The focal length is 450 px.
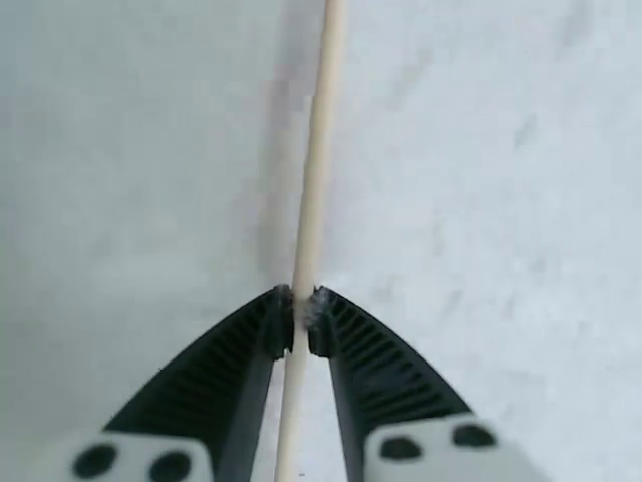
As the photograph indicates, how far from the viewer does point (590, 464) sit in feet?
0.693

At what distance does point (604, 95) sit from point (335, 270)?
0.383 ft

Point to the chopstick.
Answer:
(318,152)

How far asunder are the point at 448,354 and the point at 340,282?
0.186 feet

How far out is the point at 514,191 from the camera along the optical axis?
17.2cm

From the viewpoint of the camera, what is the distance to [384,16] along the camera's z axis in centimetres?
15.6

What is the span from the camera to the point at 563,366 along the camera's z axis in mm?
194

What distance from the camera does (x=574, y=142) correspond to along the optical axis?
168mm

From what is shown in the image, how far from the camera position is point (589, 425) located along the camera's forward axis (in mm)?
206

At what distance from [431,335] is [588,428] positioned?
8.9cm

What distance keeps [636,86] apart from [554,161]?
38mm

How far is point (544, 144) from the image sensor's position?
0.168 meters

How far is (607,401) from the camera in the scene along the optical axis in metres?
0.202

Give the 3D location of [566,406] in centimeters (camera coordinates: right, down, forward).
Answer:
(11.1, 7.6, 20.2)

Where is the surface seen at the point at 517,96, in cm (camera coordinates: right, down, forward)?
(7.2, -4.9, 16.4)
